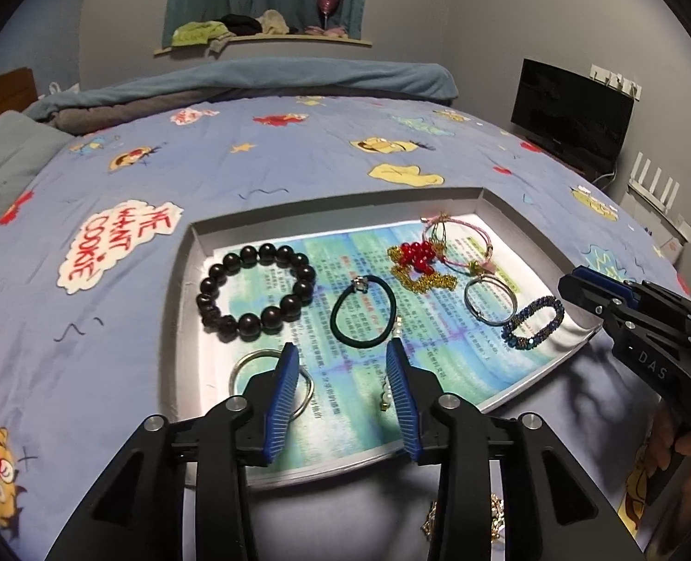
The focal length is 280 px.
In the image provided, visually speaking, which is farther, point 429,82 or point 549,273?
point 429,82

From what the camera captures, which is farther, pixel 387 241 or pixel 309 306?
pixel 387 241

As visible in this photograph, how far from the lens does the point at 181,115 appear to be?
1.941ft

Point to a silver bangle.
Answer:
(234, 372)

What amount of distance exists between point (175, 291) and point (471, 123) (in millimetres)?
931

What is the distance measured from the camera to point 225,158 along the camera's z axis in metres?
0.379

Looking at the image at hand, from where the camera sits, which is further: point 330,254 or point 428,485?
point 330,254

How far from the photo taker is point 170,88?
2.185 ft

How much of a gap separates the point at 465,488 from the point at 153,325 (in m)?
0.201

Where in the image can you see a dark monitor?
(570, 113)

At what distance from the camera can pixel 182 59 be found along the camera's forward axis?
4.207 ft

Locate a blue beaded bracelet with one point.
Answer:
[533, 323]

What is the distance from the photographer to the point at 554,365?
12.1 cm

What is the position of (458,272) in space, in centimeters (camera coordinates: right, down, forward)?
(9.4, -0.6, 22.3)

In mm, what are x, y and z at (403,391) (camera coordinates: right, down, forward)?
(19, 37, 88)

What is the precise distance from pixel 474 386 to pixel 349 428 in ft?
0.256

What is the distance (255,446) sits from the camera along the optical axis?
63 mm

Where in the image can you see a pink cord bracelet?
[455,238]

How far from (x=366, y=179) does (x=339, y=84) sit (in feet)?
2.618

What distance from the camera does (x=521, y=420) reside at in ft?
0.212

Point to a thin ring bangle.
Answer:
(489, 302)

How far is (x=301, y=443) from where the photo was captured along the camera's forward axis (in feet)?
0.404

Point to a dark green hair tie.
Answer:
[365, 316]
